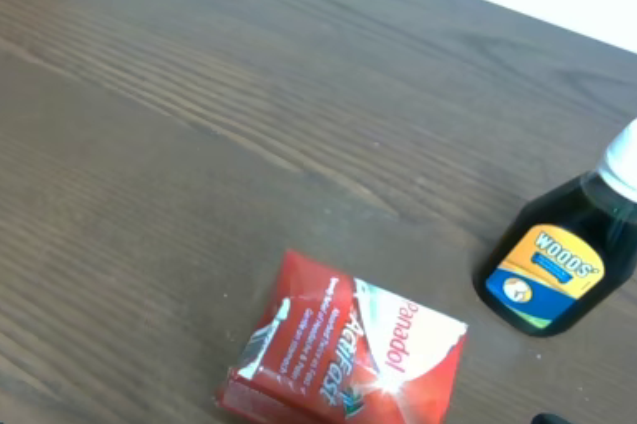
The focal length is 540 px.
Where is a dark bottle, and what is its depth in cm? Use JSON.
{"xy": [561, 260], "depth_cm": 23.5}
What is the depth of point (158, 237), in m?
0.275
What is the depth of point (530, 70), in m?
0.449
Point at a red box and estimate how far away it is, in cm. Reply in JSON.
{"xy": [344, 373], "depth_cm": 20.4}
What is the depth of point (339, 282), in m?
0.231
